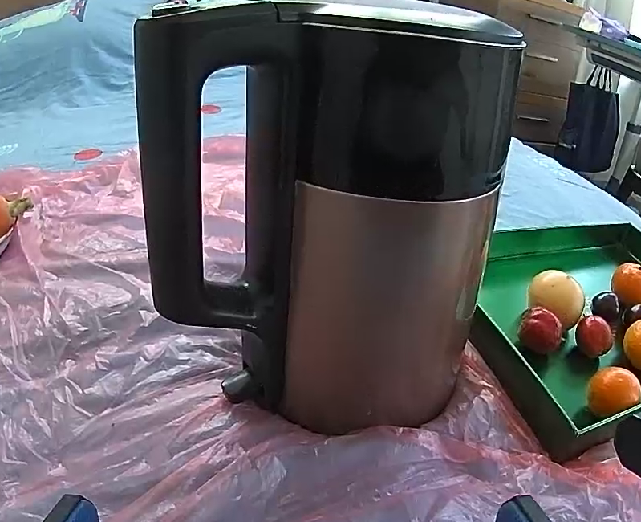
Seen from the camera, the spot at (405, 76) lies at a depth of 18.5 centimeters.
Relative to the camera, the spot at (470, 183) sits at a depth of 21.7 centimeters.
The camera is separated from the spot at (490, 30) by 18.6 centimeters.
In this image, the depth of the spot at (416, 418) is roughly 29.2 centimeters.
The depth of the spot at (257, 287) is 25.6 centimeters.
